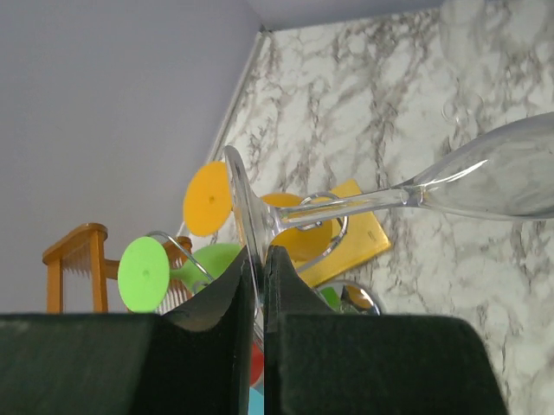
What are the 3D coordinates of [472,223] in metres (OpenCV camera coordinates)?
(0.297, 0.018, 0.522)

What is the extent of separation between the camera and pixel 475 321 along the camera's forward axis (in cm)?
47.6

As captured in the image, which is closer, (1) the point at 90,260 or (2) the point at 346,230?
(1) the point at 90,260

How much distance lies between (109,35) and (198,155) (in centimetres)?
30.7

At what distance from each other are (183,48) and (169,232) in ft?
1.352

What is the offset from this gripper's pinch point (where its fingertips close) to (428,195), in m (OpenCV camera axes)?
(0.081, -0.027, 0.019)

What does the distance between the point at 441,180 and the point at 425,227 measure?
41.7 centimetres

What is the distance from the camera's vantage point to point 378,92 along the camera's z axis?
68.2cm

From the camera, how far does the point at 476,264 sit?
501 mm

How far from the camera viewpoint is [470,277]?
49.8 centimetres

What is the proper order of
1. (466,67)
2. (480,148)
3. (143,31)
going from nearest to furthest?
(480,148) → (466,67) → (143,31)

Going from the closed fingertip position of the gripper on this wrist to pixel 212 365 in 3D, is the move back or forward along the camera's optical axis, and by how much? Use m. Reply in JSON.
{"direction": "back", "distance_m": 0.097}

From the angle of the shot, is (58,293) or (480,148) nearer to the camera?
(480,148)

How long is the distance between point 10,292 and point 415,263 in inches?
25.61

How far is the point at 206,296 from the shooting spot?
0.294ft

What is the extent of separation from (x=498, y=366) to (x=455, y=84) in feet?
1.541

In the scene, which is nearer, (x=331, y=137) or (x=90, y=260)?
(x=90, y=260)

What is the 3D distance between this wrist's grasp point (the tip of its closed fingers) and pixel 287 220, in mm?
24

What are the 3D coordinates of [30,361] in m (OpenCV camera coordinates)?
(-0.023, 0.014, 0.031)

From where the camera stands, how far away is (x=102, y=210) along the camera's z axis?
64.8 cm

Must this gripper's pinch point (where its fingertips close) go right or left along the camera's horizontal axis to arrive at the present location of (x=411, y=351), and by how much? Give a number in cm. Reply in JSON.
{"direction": "right", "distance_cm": 2.0}

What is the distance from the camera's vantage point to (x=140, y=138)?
691 millimetres

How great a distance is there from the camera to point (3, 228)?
518mm

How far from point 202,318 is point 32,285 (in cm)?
64.2

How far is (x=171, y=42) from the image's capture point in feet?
2.345

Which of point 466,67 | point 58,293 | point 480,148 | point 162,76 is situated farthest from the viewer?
point 162,76

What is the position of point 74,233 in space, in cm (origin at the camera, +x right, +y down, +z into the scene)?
(-28.0, 2.8, 45.7)
